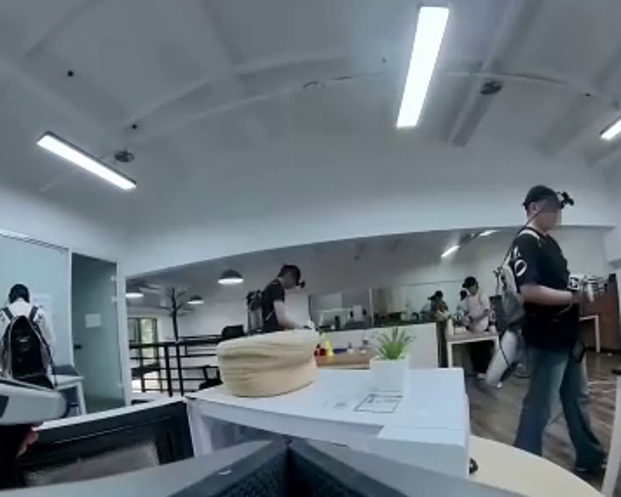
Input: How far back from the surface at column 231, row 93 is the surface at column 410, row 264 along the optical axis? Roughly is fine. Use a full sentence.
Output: Relative to the camera, the surface at column 410, row 264 is deeper than the surface at column 231, row 93 by 1.1 m.
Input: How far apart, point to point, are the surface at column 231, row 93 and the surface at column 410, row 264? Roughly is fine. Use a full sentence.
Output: The actual distance between the surface at column 231, row 93 and the surface at column 410, row 264 is close to 3.4 m.
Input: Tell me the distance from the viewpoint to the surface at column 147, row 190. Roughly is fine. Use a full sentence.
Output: The picture puts the surface at column 147, row 190 at a depth of 4.1 m.
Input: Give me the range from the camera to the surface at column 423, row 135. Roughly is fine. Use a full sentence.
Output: By my estimate, the surface at column 423, row 135 is 3.7 m from the camera.
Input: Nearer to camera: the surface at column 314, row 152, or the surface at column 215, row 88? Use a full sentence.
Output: Checking the surface at column 314, row 152 against the surface at column 215, row 88, the one with less depth is the surface at column 215, row 88.
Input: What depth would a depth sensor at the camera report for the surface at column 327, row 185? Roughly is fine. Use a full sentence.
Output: In camera coordinates, the surface at column 327, row 185 has a depth of 3.6 m.
